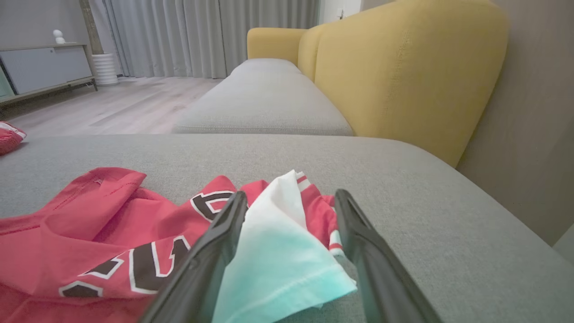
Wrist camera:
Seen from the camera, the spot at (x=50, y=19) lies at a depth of 2.086 meters.
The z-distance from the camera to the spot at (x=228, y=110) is 0.675 meters.
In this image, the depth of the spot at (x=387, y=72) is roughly 0.560 meters.
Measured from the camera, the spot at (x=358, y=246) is 0.077 meters away.
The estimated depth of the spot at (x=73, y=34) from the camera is 2.383 meters.
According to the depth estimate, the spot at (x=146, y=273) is 0.144 meters from the camera.
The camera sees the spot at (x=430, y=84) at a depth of 0.539 meters.
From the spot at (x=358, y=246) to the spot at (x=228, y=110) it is 0.675 meters.
